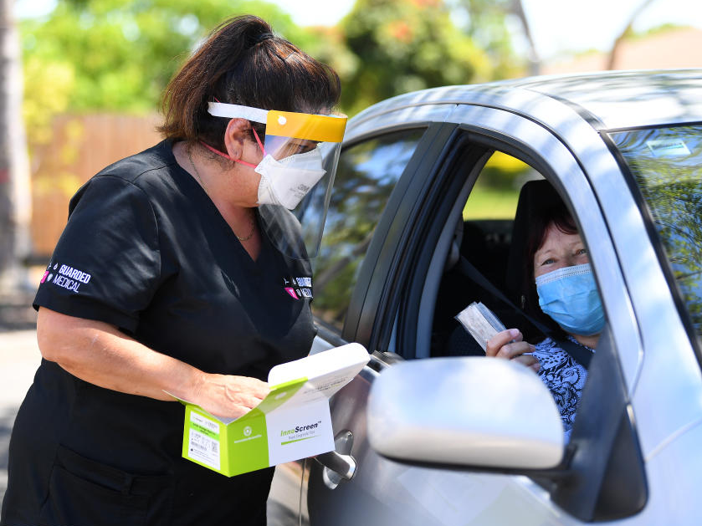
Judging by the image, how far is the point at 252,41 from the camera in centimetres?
217

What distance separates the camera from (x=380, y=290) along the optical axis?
7.46 feet

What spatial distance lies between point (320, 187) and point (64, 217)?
13.7 metres

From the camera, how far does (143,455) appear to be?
1986 mm

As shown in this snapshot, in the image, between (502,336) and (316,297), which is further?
(316,297)

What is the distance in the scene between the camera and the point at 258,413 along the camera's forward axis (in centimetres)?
180

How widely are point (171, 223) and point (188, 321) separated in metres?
0.22

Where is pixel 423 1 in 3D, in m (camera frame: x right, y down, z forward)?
(2.11, -7.58, 24.46)

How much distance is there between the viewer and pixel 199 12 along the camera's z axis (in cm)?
3749

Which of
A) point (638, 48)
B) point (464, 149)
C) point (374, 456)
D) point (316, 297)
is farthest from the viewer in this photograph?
point (638, 48)

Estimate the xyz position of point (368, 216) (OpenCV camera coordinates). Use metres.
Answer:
(0.05, -0.15, 2.64)

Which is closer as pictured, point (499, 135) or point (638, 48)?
point (499, 135)

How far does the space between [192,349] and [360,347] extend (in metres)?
0.43

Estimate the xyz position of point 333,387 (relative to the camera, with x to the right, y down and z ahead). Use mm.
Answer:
(-38, 271, 1843)

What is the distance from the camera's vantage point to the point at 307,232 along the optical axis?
99.0 inches

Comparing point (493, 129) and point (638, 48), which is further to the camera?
point (638, 48)

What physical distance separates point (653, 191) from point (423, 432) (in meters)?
0.68

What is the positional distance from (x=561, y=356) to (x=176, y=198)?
3.44 feet

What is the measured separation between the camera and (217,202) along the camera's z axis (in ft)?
6.86

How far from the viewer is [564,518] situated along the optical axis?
1295mm

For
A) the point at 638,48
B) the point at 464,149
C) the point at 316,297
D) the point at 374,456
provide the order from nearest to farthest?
the point at 374,456, the point at 464,149, the point at 316,297, the point at 638,48

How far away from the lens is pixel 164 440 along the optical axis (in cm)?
200

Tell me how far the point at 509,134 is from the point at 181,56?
1.17 m
